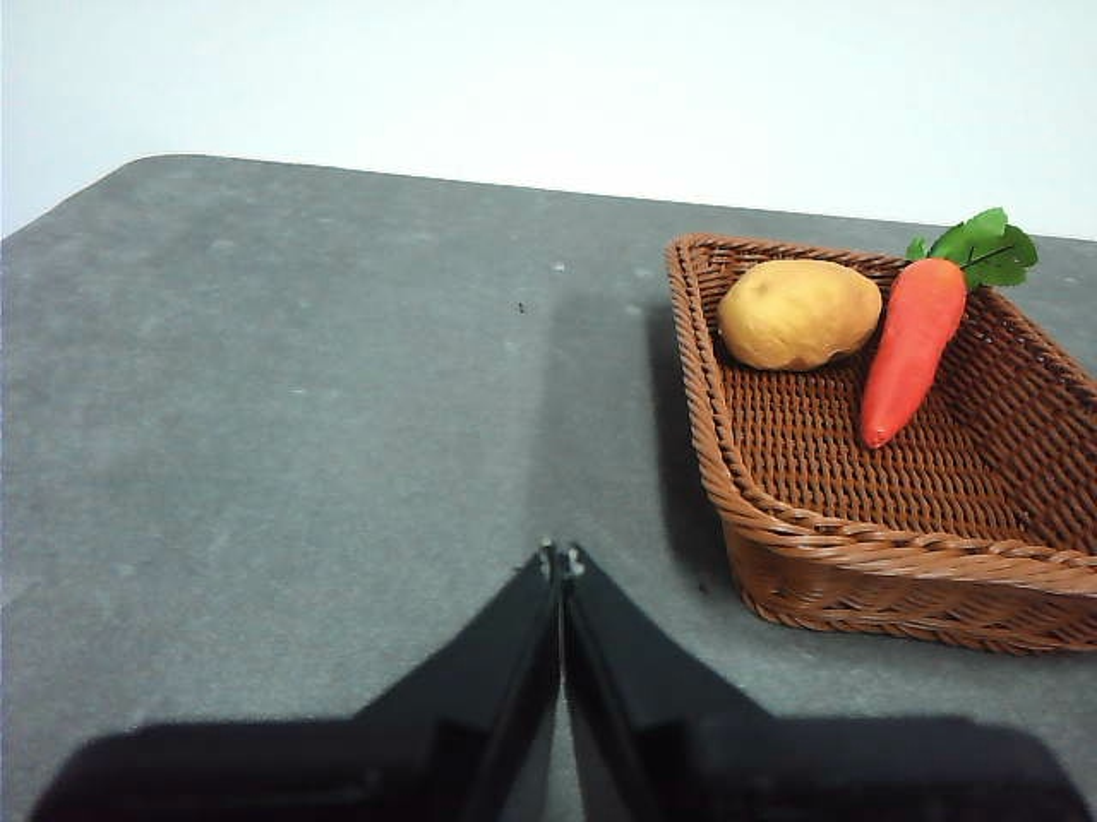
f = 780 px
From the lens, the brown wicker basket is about 0.241 m away.
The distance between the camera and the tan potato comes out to 0.406 m.
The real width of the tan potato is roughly 0.058 m.
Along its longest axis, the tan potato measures 0.086 m.
